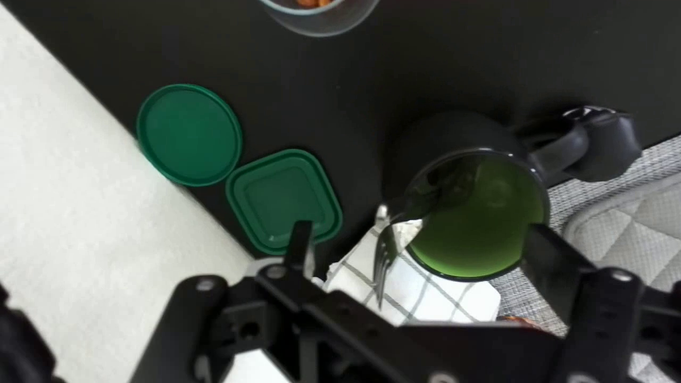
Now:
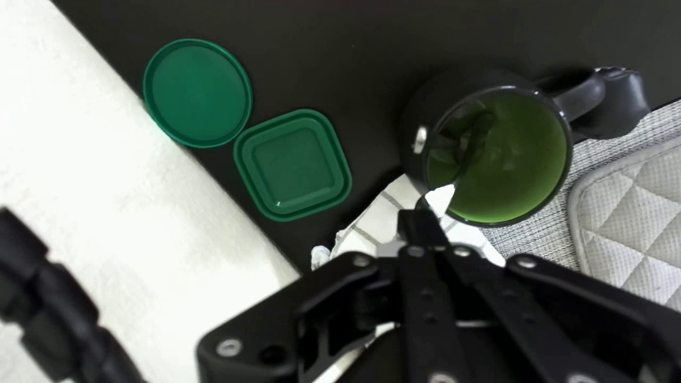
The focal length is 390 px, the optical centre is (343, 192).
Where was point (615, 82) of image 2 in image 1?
[603, 127]
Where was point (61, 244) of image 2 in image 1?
[47, 313]
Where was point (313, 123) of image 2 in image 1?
[302, 162]
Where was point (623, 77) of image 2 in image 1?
[612, 122]
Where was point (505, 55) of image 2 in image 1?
[494, 94]
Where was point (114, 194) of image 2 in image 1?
[103, 250]
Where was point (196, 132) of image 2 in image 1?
[190, 171]
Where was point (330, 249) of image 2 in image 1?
[323, 283]
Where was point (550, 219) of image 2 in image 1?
hidden
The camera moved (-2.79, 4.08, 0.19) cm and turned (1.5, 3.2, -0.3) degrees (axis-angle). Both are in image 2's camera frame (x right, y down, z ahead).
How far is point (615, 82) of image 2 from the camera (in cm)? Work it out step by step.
In image 1: (603, 127)
Lens distortion: small
Without the rotation = (603, 127) rotated by (-1.5, -3.2, 0.3) degrees = (572, 141)
Disparity in y = 141 - 82 = 59 px
Pixels from centre = 141 - 192 = -51 px
Depth = (focal length * move down - pixels from centre * move ahead) / disparity = (390 * 4.08 - (-51) * 0.19) / 59 = (1591.2 - (-9.69)) / 59 = 1600.89 / 59 = 27.1 cm
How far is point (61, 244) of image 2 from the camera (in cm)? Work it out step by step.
In image 1: (47, 313)
Lens distortion: small
Without the rotation = (47, 313) rotated by (-1.5, -3.2, 0.3) degrees = (8, 328)
Disparity in y = 328 - 244 = 84 px
Pixels from centre = 328 - 192 = 136 px
Depth = (focal length * move down - pixels from centre * move ahead) / disparity = (390 * 4.08 - 136 * 0.19) / 84 = (1591.2 - 25.84) / 84 = 1565.36 / 84 = 18.6 cm
